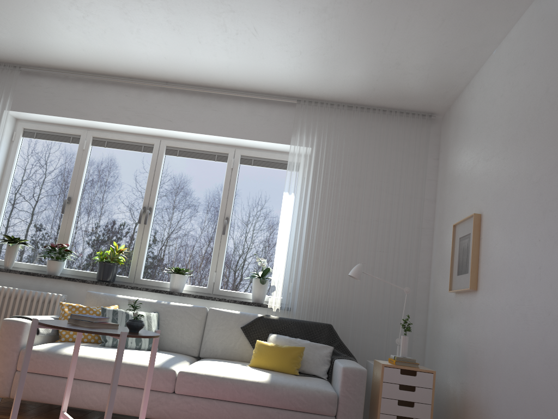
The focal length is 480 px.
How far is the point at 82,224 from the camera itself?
15.6 feet

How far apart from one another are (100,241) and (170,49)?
1957 mm

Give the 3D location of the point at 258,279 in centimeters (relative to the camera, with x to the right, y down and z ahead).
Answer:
(-19, 56, 441)

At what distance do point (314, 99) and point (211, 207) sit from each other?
144 centimetres

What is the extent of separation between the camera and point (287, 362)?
3414 mm

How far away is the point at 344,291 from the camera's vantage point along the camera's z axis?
4.27m

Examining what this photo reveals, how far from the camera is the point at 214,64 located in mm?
4222

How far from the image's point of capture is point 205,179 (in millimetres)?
4820

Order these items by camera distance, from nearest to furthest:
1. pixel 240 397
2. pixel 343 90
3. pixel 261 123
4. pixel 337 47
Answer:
1. pixel 240 397
2. pixel 337 47
3. pixel 343 90
4. pixel 261 123

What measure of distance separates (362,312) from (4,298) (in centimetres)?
311

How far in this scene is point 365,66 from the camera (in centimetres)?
391

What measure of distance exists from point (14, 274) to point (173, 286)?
57.2 inches

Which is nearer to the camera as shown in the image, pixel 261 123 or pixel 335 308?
pixel 335 308

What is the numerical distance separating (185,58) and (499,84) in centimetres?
253

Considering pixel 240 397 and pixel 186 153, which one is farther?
pixel 186 153

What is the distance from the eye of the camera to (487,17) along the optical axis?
3123 millimetres

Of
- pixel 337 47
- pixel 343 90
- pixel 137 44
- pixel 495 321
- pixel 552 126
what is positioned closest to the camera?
pixel 552 126

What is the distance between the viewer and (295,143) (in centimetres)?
454

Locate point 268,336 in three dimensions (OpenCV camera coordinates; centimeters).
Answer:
(-9, 95, 387)

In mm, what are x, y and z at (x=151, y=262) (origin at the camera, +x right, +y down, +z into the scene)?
(-1229, 426, 4666)

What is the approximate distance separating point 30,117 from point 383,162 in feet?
11.5

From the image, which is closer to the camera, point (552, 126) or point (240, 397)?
point (552, 126)

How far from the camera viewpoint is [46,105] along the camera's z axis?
4.73 m
